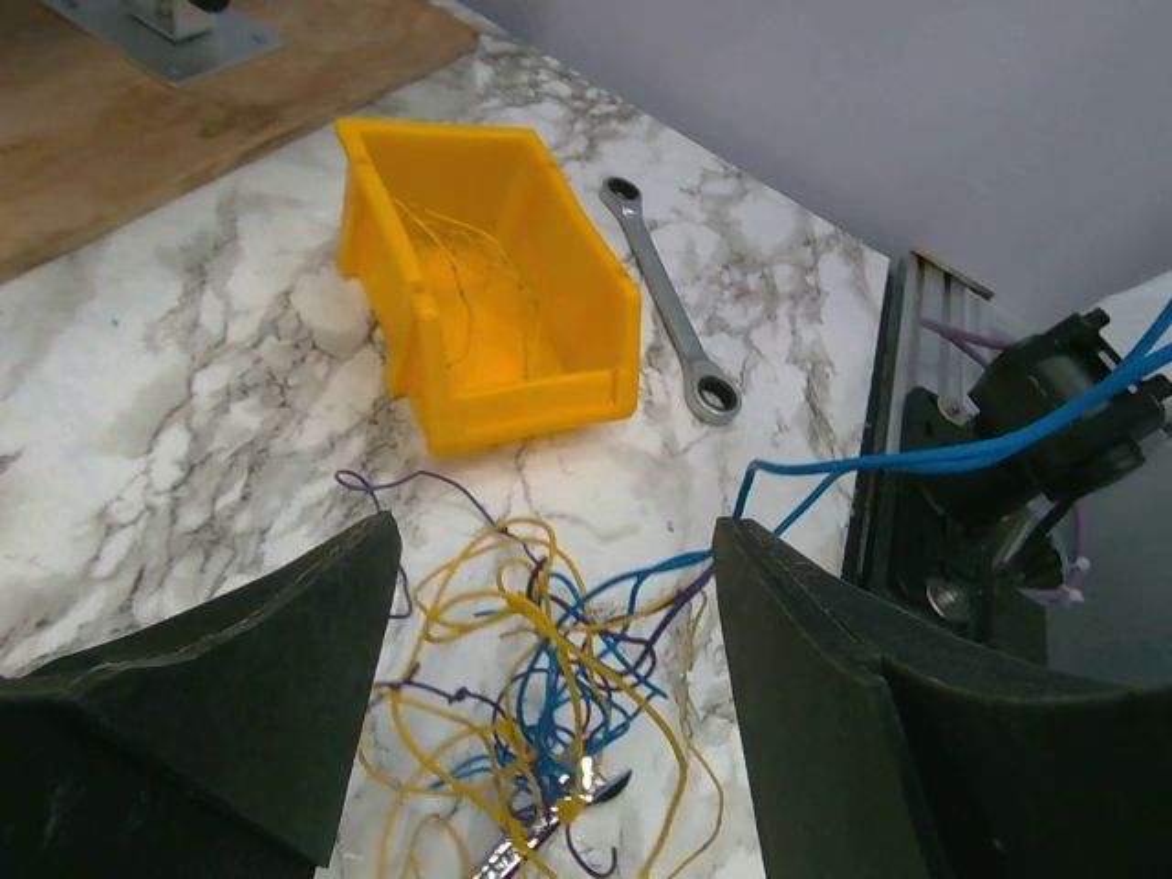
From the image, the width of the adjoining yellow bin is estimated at 14.9 centimeters.
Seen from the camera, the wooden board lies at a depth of 39.0 centimeters.
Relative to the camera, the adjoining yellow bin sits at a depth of 44.3 centimeters.
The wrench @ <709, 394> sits 47.1 centimeters from the camera.
